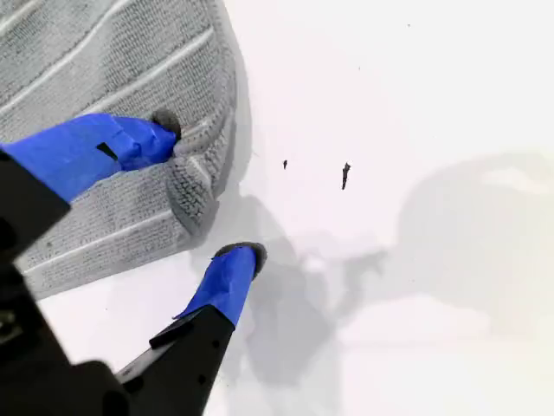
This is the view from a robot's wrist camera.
(1) distance from camera to point x=410, y=116?
Options: 0.059 m | 0.121 m
Solution: 0.121 m
(2) Find the distance between point x=351, y=171 and the camera.
Options: 0.066 m | 0.133 m
Solution: 0.133 m
(3) How much is the distance from point x=338, y=14 to the towel near x=87, y=52?
Options: 0.104 m | 0.051 m
Solution: 0.104 m
(4) Estimate depth: the towel near x=87, y=52.
Options: 0.078 m | 0.161 m
Solution: 0.161 m
(5) Can you tell if point x=375, y=158 is more than 0.08 m away from the camera?
Options: No | Yes
Solution: Yes
(6) Say how far point x=351, y=171 is from point x=219, y=134.
Options: 0.049 m | 0.095 m
Solution: 0.049 m
(7) Estimate how far from the lens point x=338, y=14 is.
Options: 0.337 m | 0.204 m | 0.123 m
Solution: 0.123 m
